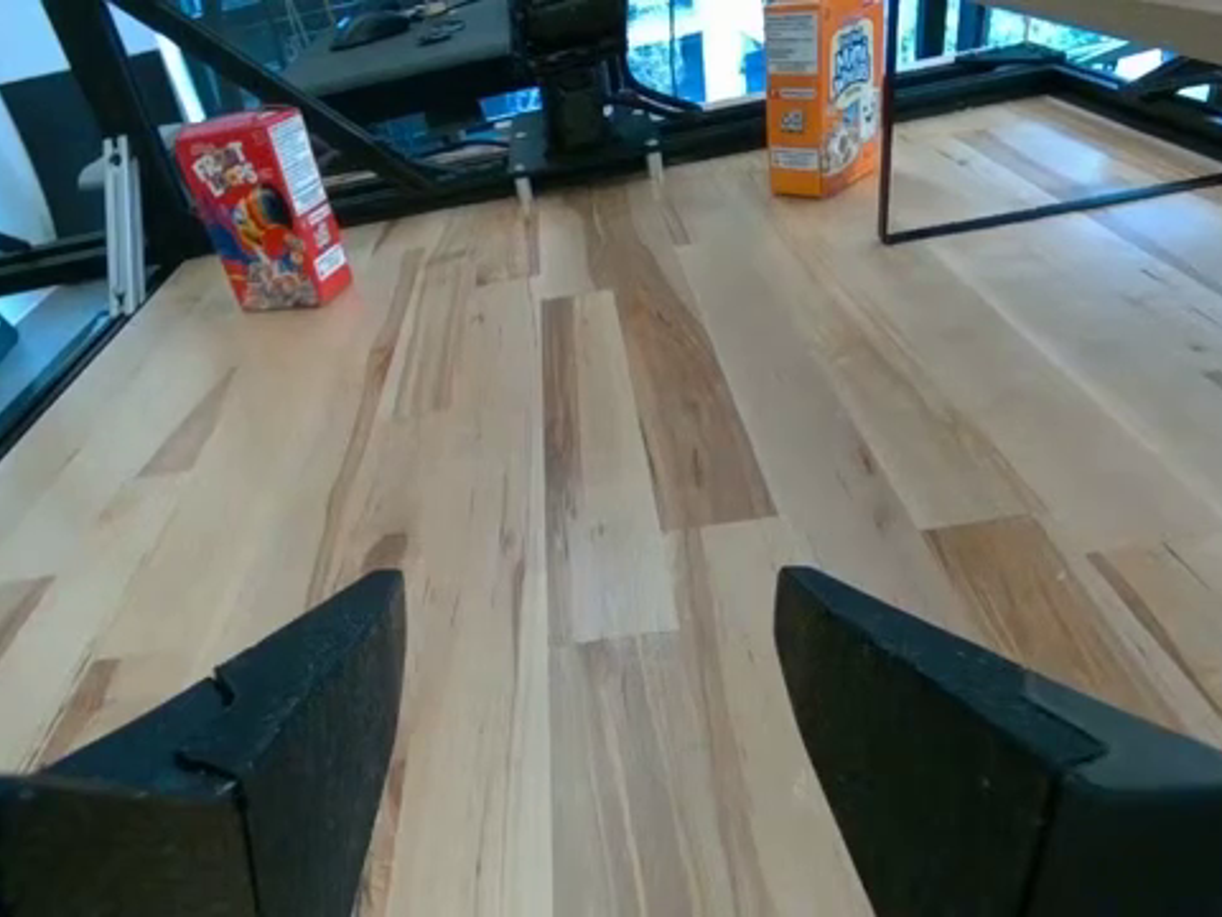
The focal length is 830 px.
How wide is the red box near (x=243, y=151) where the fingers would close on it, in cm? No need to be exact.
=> Approx. 8 centimeters.
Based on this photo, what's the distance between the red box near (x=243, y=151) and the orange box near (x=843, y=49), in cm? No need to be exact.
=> Approx. 38 centimeters.
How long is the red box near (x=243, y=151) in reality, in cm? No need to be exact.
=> Approx. 13 centimeters.
